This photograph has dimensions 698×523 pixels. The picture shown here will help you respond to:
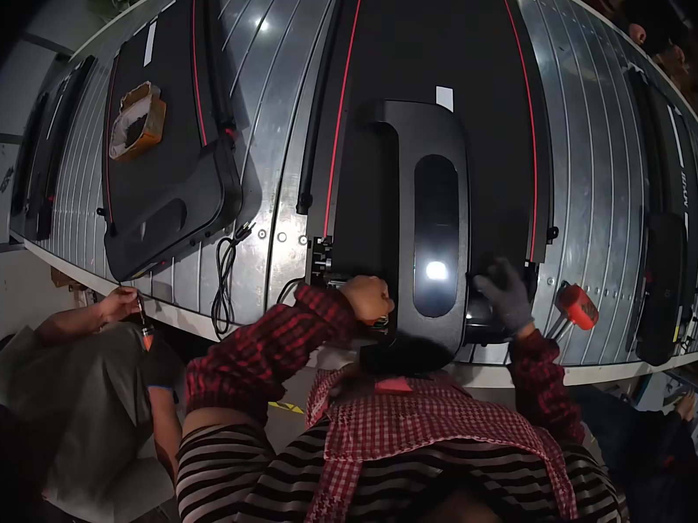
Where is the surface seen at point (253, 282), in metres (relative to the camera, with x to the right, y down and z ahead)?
(-0.227, 0.049, 0.605)

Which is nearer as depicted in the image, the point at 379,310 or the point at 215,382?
the point at 215,382

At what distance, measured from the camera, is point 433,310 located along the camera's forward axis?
1.402 feet

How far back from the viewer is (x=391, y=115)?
0.427 m

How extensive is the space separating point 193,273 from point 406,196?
55.6cm

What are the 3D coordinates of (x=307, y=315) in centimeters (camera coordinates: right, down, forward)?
(-4.9, 6.4, 31.2)

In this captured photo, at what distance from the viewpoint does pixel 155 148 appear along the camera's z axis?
1.689 ft

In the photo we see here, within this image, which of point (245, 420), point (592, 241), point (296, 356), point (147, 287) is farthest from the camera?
point (147, 287)

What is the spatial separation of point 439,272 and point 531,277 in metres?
0.224

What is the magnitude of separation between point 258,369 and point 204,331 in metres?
0.474

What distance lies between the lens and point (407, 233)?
42.1cm

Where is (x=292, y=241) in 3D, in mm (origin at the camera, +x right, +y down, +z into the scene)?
(-125, -44, 584)

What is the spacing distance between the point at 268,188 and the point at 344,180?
199 millimetres

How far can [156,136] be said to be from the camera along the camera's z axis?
1.555 feet

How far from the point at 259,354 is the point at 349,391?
22.0 centimetres

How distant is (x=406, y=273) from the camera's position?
42.4cm

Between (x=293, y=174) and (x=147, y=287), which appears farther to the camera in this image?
(x=147, y=287)

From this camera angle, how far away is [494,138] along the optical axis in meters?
0.427

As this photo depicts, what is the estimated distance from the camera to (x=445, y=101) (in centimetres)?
44.0

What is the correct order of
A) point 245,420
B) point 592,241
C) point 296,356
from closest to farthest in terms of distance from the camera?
1. point 245,420
2. point 296,356
3. point 592,241

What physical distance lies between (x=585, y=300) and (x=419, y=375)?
44.5 centimetres

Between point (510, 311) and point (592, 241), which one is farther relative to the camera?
point (592, 241)

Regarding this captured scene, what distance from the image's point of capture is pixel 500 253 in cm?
43.9
